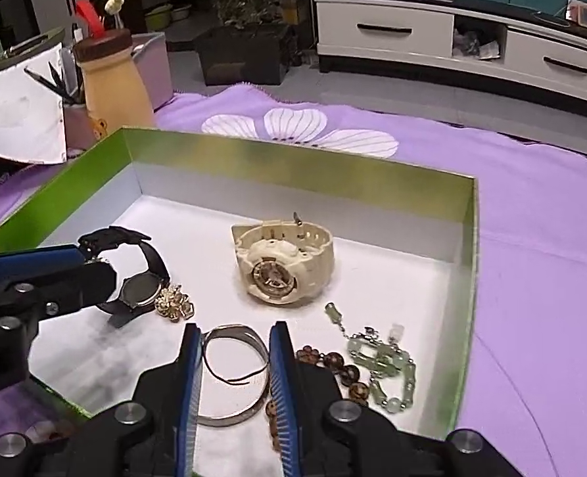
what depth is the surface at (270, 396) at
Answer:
20.8 centimetres.
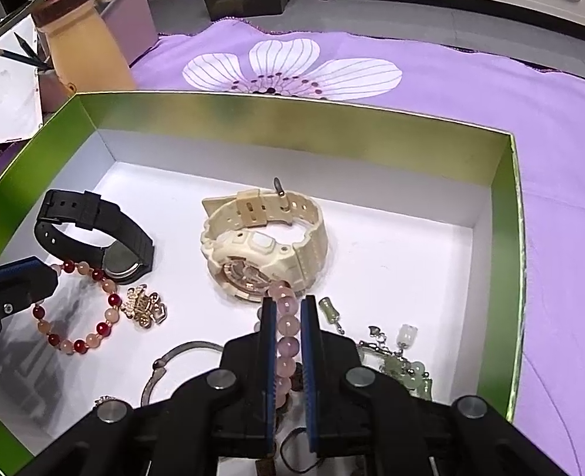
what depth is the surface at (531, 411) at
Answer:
13.4 centimetres.
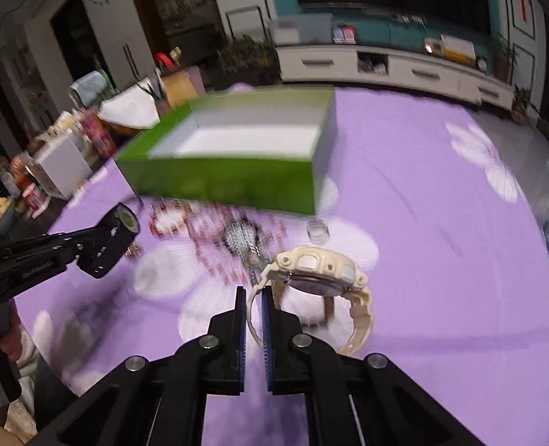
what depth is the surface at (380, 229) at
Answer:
23.3 centimetres.
